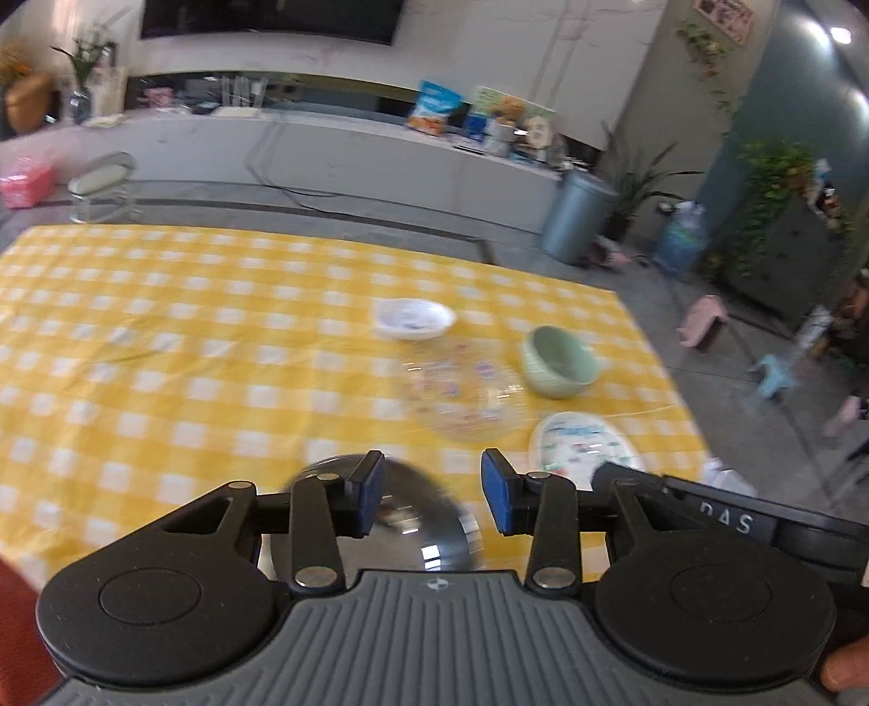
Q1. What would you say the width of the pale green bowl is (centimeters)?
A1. I'd put it at 9.2 centimetres.

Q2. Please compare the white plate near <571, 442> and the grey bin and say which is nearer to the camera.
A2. The white plate is nearer the lens.

